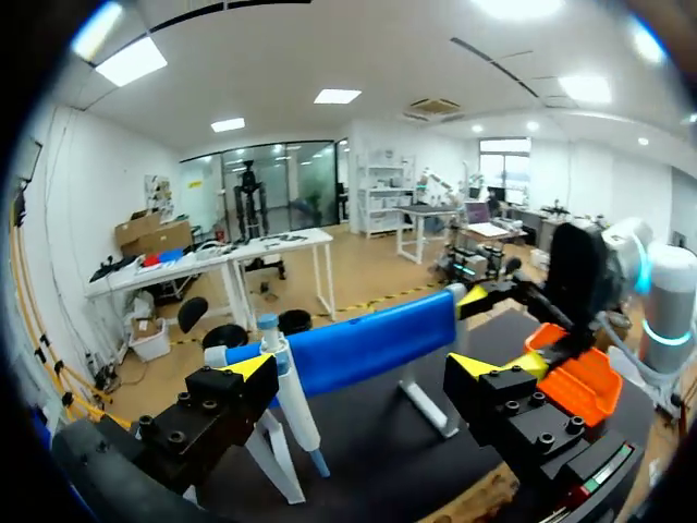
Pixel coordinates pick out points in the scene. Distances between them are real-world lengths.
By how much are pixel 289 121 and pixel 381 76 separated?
2.654 meters

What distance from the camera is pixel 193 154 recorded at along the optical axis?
393.0 cm

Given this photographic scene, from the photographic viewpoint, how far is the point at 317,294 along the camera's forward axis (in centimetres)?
249.1

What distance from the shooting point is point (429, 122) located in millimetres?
4047

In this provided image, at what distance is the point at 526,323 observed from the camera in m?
0.590

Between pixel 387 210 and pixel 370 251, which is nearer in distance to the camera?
pixel 370 251

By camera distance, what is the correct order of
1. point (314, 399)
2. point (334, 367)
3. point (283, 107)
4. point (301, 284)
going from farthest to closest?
point (283, 107) > point (301, 284) > point (314, 399) > point (334, 367)

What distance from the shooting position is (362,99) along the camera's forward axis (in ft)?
9.928

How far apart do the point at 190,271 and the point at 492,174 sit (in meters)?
6.517

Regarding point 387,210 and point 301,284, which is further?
point 387,210

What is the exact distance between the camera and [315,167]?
5361mm

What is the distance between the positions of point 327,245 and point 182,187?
16.393 ft

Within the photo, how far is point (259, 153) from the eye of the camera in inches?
184.32

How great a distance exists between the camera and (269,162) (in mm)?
4860

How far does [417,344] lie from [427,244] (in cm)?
402.0

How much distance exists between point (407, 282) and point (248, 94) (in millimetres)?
3403

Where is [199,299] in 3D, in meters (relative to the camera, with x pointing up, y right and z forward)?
(-0.171, -1.038, 1.232)

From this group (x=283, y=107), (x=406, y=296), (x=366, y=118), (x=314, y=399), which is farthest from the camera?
(x=366, y=118)

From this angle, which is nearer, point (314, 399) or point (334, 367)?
point (334, 367)

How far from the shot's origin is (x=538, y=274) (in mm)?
2665

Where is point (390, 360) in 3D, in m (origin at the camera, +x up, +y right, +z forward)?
(-0.096, 0.033, 0.239)

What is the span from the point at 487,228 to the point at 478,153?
5.005m

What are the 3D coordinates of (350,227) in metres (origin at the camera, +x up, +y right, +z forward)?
(1.133, -0.247, 5.695)
